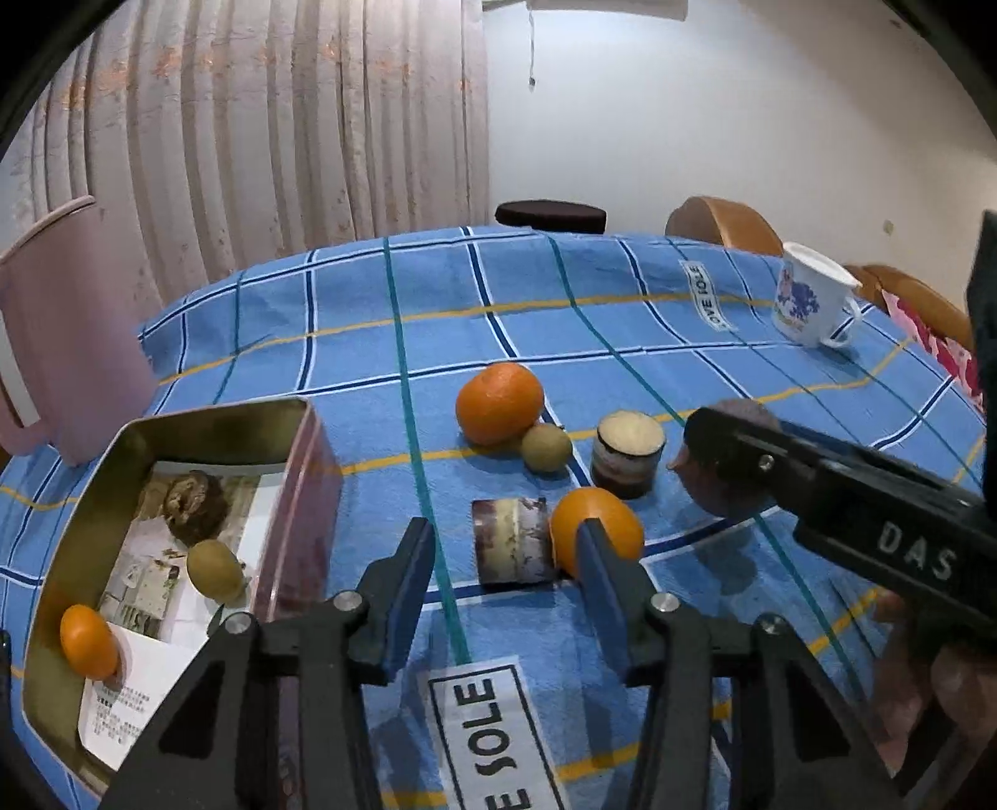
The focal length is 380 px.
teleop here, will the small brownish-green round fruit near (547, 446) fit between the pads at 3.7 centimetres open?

yes

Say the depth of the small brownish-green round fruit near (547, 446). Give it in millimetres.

179 millimetres or so.

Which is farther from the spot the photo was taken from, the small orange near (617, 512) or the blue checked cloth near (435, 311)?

The blue checked cloth is more distant.

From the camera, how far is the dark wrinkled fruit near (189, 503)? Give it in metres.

0.14 metres or so.

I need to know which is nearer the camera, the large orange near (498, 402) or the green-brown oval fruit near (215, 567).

Closer: the green-brown oval fruit

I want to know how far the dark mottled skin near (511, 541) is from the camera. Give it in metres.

Estimated at 0.13 metres.

